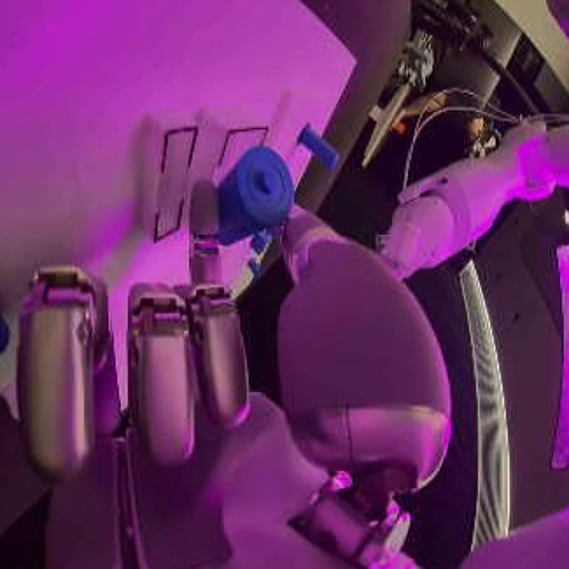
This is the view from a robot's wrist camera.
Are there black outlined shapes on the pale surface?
Yes, there are.
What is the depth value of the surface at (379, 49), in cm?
~29.8 cm
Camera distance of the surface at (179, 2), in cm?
~5.4 cm
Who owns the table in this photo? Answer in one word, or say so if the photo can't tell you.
Unknown
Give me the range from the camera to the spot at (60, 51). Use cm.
~3.3 cm
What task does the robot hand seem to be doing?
Picking up or placing a small part
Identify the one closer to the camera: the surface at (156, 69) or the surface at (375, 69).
the surface at (156, 69)
